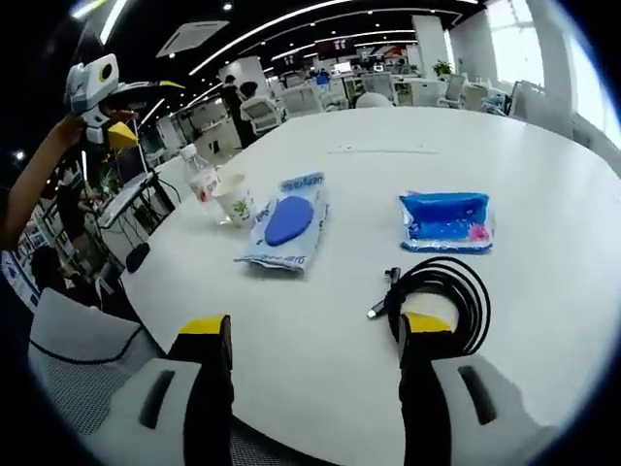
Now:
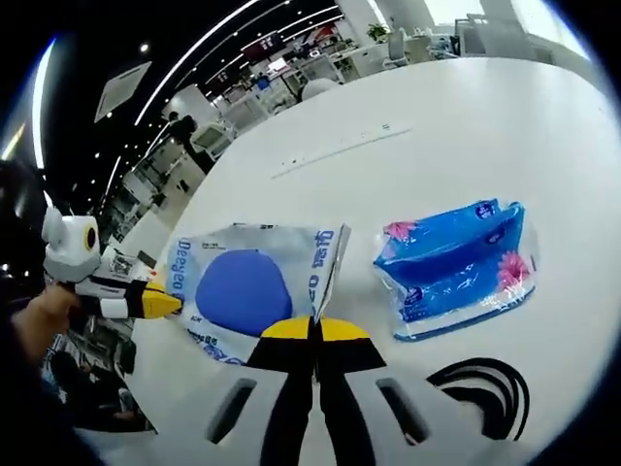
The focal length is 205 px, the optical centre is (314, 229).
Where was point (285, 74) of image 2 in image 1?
[346, 78]
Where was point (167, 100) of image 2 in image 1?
[227, 62]
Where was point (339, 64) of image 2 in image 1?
[398, 86]
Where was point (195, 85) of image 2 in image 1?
[258, 58]
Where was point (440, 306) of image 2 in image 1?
[431, 234]
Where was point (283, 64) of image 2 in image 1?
[349, 69]
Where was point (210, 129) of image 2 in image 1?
[261, 103]
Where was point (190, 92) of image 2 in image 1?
[251, 63]
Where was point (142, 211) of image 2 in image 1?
[165, 157]
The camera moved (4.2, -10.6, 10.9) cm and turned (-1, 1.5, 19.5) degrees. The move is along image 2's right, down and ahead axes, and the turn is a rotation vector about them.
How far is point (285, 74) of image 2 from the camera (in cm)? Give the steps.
Match in image 1: (346, 78)
Lens distortion: too large to triangulate
Estimated depth ~ 237.9 cm
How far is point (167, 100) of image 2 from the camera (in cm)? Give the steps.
Match in image 1: (227, 62)
Lens distortion: too large to triangulate
Estimated depth ~ 354.9 cm
